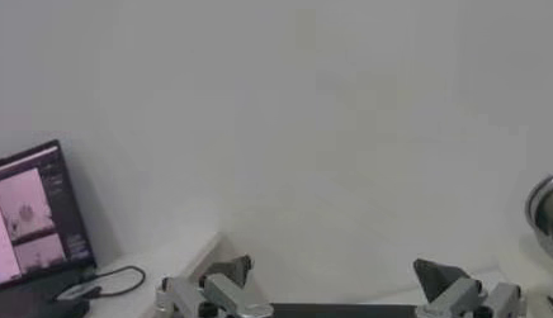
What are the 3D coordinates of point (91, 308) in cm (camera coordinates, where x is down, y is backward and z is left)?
(21.5, -62.2, 26.3)

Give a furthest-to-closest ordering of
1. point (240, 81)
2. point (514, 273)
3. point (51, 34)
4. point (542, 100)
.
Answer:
point (51, 34), point (240, 81), point (542, 100), point (514, 273)

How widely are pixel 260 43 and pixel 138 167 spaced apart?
0.332 m

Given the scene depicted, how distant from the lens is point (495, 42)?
24.41 inches

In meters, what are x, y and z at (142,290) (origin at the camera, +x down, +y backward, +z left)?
(0.190, -0.619, 0.191)

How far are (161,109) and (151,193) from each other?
162mm

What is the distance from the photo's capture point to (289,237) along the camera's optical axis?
770mm

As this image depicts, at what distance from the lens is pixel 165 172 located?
808 mm

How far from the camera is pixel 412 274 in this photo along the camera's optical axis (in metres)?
0.724

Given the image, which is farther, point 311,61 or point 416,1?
point 311,61

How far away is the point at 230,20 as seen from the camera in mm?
723

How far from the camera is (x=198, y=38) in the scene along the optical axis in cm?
74.3

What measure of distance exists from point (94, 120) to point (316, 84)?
43.0cm

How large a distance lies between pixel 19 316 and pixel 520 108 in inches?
33.76

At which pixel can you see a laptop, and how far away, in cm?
(6, 219), 87.1 cm

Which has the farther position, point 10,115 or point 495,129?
point 10,115

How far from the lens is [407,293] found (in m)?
0.709

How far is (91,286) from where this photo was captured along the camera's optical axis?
0.718 m
